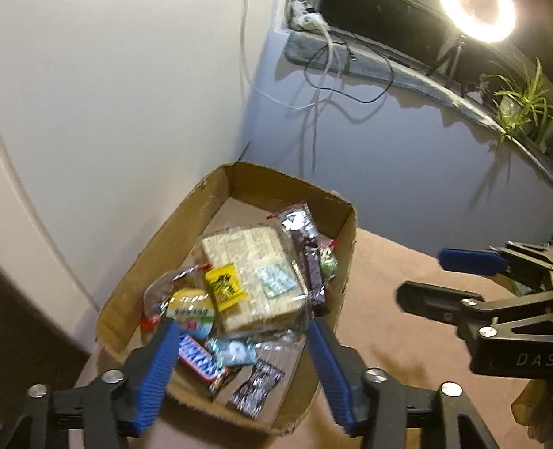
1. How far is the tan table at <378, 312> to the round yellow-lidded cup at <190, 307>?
about 0.213 metres
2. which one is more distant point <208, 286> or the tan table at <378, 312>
the tan table at <378, 312>
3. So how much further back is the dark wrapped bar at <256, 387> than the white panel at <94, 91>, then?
about 0.058 metres
